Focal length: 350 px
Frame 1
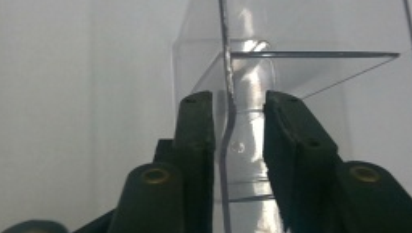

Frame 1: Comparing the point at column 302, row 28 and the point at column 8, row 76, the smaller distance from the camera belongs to the point at column 8, row 76.
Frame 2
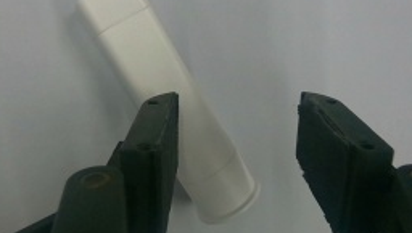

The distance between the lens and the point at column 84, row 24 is 12.0 centimeters.
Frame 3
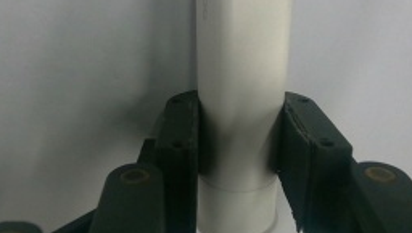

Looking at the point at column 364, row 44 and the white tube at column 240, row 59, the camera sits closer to the white tube at column 240, row 59.
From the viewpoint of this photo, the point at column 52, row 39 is 8.8 centimeters away.
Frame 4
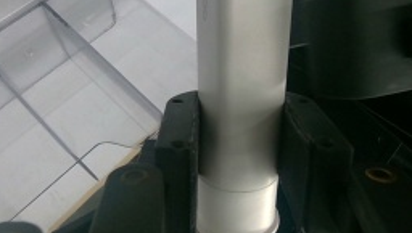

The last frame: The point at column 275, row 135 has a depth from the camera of 9.2 centimeters.
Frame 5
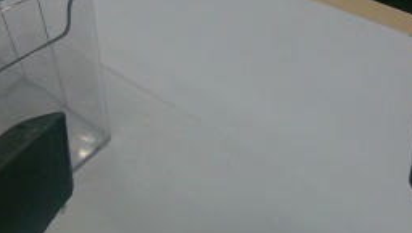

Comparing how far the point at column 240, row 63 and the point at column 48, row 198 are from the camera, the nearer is the point at column 48, row 198.
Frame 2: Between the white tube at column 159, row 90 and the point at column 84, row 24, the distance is 4.2 centimeters.
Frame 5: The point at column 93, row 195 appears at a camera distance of 19.0 centimeters.
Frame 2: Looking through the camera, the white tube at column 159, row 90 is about 10.1 centimeters away.
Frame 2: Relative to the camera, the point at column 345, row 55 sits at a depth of 16.5 centimeters.
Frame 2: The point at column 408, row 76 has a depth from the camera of 18.3 centimeters.
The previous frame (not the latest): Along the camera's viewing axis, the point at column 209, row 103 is 8.9 centimeters out.
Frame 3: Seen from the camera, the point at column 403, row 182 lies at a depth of 6.7 centimeters.
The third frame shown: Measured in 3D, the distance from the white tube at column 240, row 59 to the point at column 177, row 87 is 3.3 centimeters.
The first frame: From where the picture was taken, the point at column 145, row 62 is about 18.9 centimeters away.
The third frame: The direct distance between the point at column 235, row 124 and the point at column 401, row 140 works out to 11.7 centimeters.
